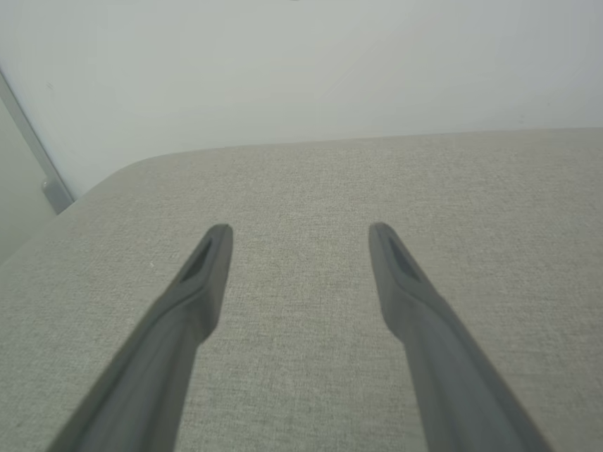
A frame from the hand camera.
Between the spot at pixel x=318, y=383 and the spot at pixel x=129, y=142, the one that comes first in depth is the spot at pixel x=318, y=383.
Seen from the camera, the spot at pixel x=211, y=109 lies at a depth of 66.5 cm.
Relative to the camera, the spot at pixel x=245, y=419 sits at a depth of 18.3 cm.
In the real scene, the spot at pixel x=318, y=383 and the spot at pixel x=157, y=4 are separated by 64.1 cm, point to point.
